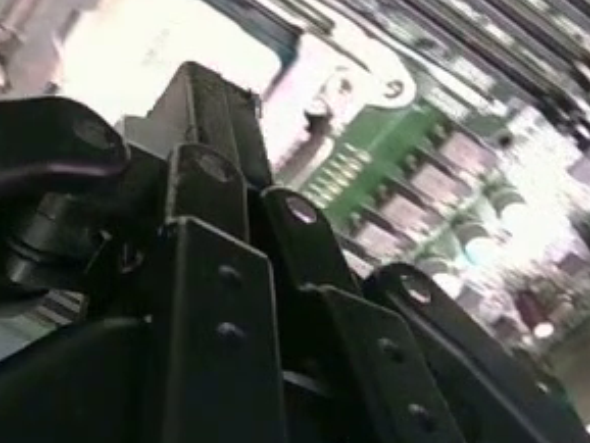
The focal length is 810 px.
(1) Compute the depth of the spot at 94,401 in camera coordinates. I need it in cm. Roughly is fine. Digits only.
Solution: 8
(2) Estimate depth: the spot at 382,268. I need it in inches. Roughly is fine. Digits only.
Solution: 5
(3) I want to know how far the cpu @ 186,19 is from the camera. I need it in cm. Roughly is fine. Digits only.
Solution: 18
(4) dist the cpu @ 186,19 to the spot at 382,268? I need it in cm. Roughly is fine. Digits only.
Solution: 8
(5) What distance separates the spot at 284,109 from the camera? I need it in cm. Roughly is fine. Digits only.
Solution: 19
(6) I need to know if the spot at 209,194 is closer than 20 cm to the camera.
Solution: yes
